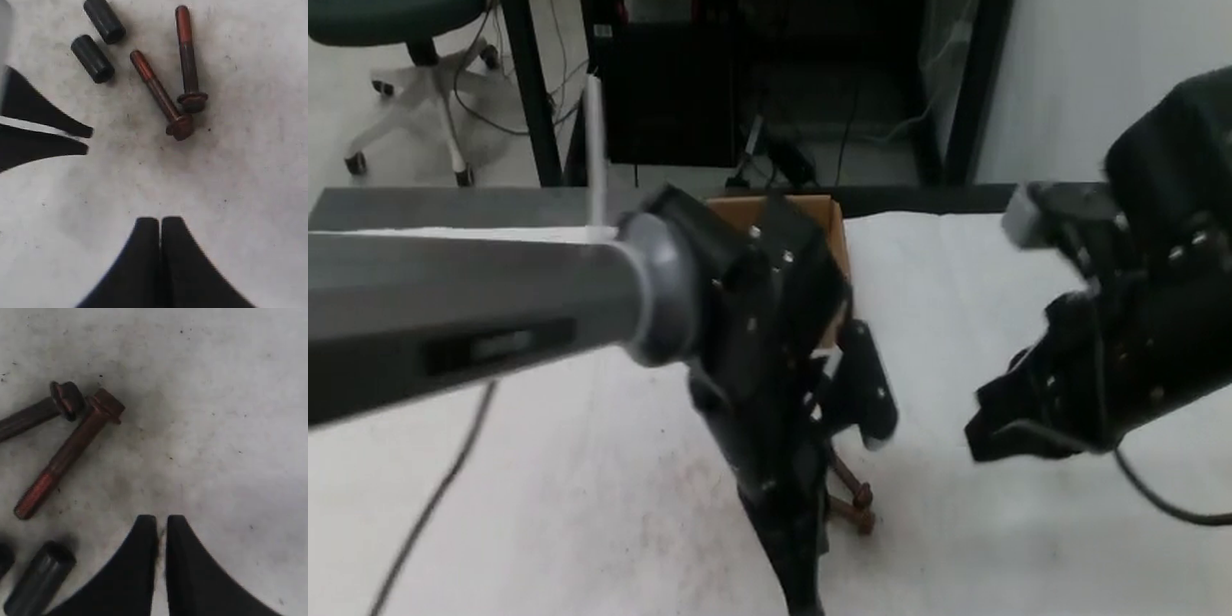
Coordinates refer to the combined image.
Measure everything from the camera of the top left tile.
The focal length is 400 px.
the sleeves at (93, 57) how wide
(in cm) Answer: It measures about 1.7 cm.
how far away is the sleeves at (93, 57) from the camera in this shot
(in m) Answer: Somewhere near 0.288 m.
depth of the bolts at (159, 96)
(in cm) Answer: Around 27.3 cm.
